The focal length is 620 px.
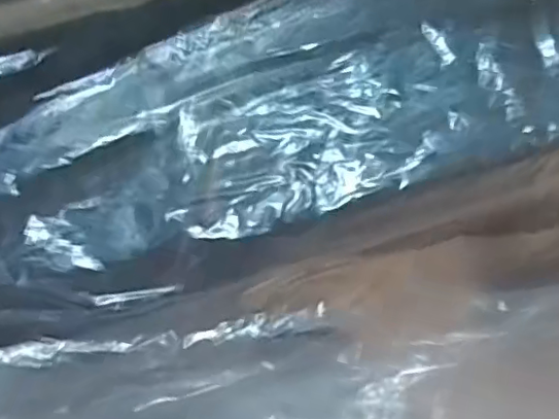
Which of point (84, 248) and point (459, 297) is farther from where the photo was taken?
point (459, 297)

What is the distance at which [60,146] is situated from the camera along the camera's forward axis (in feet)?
1.183

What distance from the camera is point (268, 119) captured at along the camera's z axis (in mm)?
366

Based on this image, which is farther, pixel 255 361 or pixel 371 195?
pixel 255 361

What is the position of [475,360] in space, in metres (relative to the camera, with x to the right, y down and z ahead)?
(0.128, 0.098, 0.395)

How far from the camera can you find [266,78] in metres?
0.374

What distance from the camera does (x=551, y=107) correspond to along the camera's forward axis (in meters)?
0.353

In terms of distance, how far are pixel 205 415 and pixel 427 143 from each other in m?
0.235

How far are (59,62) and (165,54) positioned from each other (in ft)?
0.272

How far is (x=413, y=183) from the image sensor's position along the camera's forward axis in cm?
35.1

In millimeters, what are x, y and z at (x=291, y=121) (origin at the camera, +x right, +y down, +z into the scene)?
(8, -53, 366)

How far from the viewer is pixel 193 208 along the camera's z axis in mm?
355

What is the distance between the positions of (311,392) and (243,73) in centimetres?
20.8

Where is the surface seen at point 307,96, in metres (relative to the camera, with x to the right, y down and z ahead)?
(0.017, -0.069, 0.370)

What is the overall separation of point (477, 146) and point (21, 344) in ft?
0.905

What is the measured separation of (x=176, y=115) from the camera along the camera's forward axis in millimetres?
369

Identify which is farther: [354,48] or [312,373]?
[312,373]

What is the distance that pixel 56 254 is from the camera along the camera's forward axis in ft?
1.154

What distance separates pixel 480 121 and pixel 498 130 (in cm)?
1.2

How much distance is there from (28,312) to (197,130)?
0.135 meters

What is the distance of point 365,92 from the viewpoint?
36.5 centimetres
